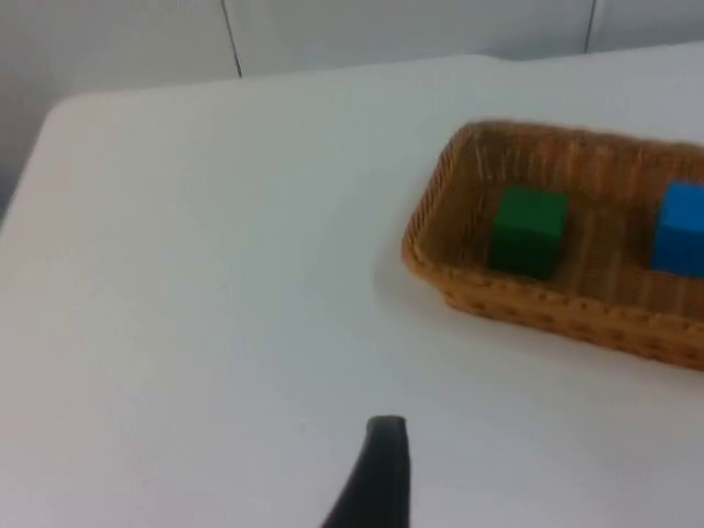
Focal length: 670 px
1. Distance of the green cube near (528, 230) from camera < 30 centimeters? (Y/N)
N
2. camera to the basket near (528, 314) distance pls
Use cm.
About 47.5 centimeters
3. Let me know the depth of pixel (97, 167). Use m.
About 0.669 meters
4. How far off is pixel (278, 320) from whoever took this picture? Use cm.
About 51.9 centimeters
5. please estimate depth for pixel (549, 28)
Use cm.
About 75.6 centimeters
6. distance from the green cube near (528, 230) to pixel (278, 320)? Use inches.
About 7.8 inches
